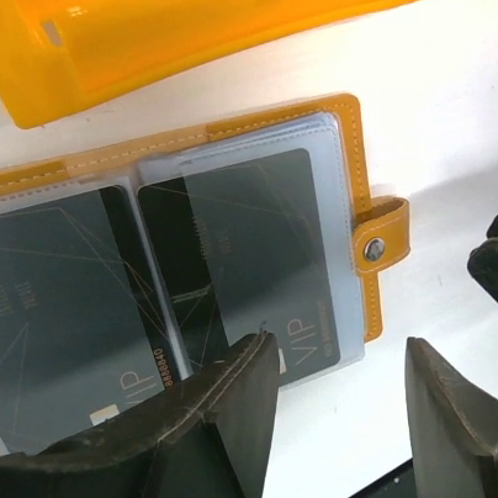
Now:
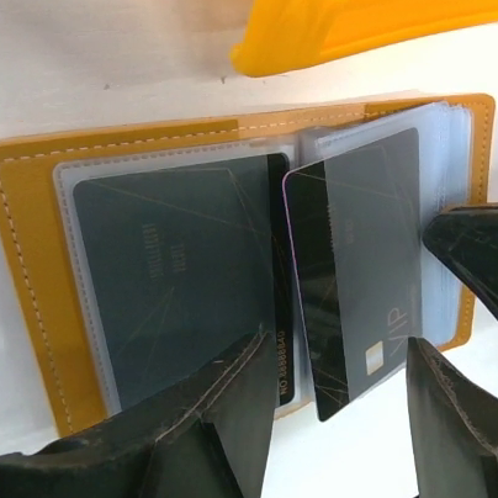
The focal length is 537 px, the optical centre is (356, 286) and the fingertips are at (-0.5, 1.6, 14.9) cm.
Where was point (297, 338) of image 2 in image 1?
[178, 350]
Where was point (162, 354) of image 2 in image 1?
[31, 383]
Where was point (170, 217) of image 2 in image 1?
[8, 259]
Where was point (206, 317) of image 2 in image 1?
[70, 345]
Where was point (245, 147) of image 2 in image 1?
[75, 185]
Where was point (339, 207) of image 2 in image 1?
[207, 219]
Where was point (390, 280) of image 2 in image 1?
[284, 292]
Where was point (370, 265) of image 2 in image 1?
[255, 276]
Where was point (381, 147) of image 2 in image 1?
[255, 163]
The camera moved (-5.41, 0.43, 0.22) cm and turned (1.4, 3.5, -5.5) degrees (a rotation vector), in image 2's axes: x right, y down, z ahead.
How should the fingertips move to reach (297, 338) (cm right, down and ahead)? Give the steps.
Match in image 1: (178, 350)
Lens distortion: small
With the camera's turn undone = (178, 350) rotated by (-1.4, -3.5, 5.5) degrees = (134, 346)
Parallax in x = 134 - 297 = -163 px
Pixels from centre = 134 - 356 = -222 px
Depth = (focal length * move right - pixels from centre * move ahead) / parallax = (537 * (-5.41) - (-222) * 0.22) / (-163) = (-2905.17 - (-48.84)) / (-163) = -2856.33 / (-163) = 17.5 cm
Right of the camera = (x - centre x) * depth / focal length = (297 - 356) * 17.5 / 537 = -1.9 cm
Down from the camera = (y - centre y) * depth / focal length = (338 - 286) * 17.5 / 537 = 1.7 cm
Offset = (right, down, depth) - fingertips = (-1.9, 1.7, 17.5) - (-0.5, 1.6, 14.9) = (-1.4, 0.1, 2.6) cm
Between the fingers? no
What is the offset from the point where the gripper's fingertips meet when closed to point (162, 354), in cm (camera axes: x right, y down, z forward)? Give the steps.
Match in image 1: (31, 383)
Lens distortion: small
With the camera's turn undone = (31, 383) rotated by (-1.4, -3.5, 5.5) degrees = (-26, 366)
Parallax in x = -26 - 162 = -188 px
Pixels from centre = -26 - 356 = -382 px
Depth = (focal length * move right - pixels from centre * move ahead) / parallax = (537 * (-5.41) - (-382) * 0.22) / (-188) = (-2905.17 - (-84.04)) / (-188) = -2821.13 / (-188) = 15.0 cm
Right of the camera = (x - centre x) * depth / focal length = (162 - 356) * 15.0 / 537 = -5.4 cm
Down from the camera = (y - centre y) * depth / focal length = (354 - 286) * 15.0 / 537 = 1.9 cm
Offset = (right, down, depth) - fingertips = (-5.4, 1.9, 15.0) - (-0.5, 1.6, 14.9) = (-4.9, 0.3, 0.1) cm
Between the fingers? no
